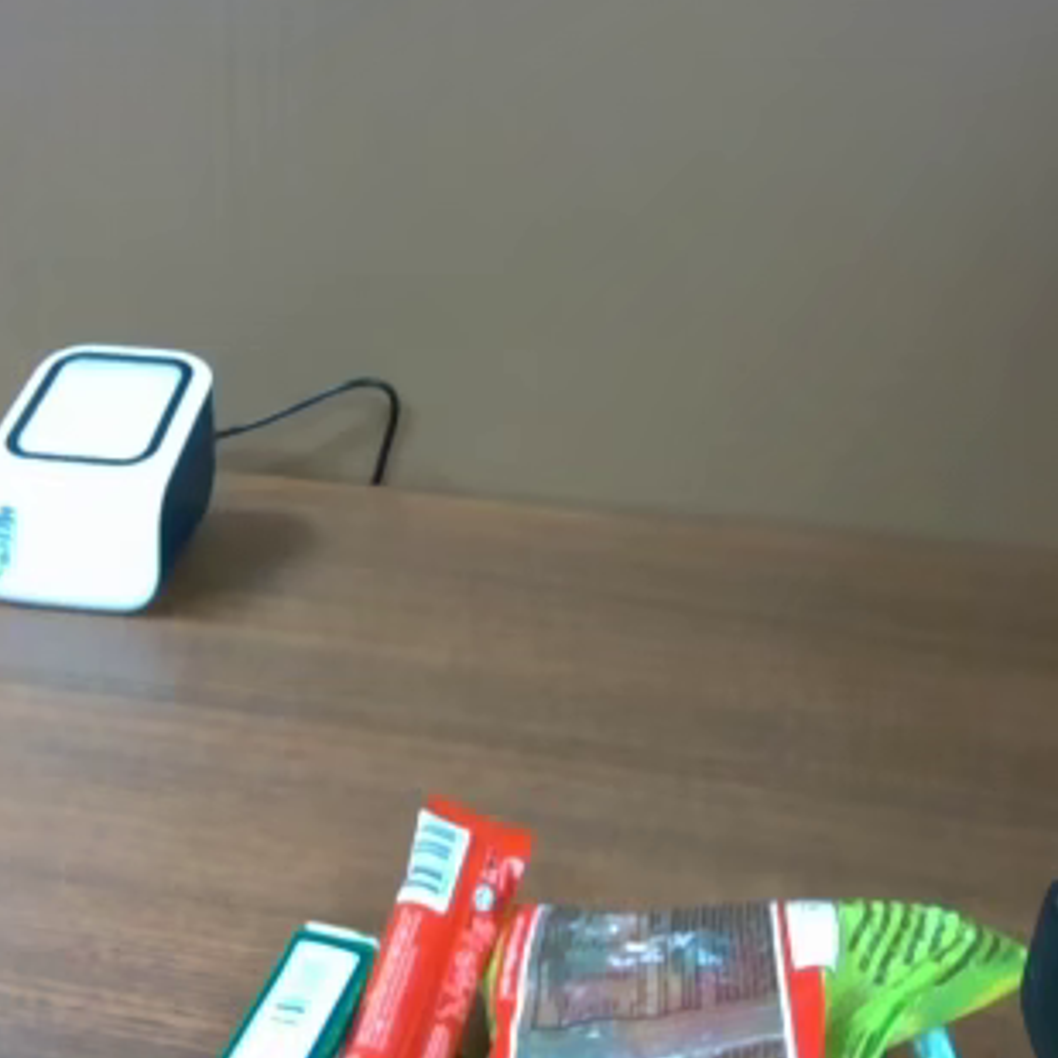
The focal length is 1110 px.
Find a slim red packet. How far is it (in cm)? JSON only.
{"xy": [470, 850], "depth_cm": 28.4}
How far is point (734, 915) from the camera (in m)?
0.260
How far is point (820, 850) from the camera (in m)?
0.384
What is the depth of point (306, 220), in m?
0.596
